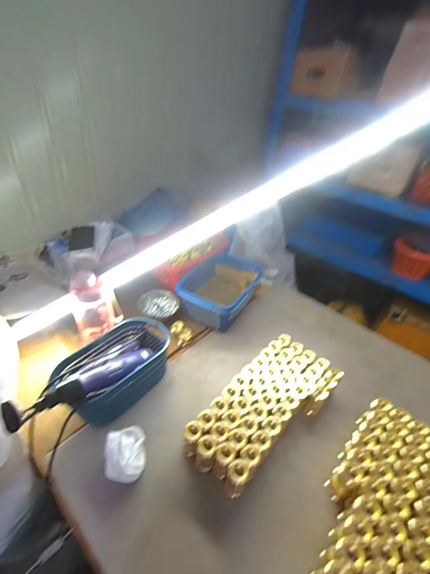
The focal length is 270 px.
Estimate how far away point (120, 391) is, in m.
0.536
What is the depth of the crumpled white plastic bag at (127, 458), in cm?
45.5
